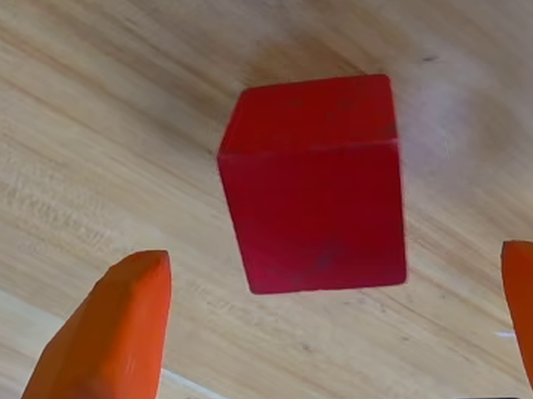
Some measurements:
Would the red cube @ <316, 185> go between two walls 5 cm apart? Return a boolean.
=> True
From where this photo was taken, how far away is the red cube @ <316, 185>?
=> Along the camera's viewing axis, the red cube @ <316, 185> is 127 mm out.
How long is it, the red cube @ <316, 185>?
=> Measured end to end, the red cube @ <316, 185> is approximately 54 mm.
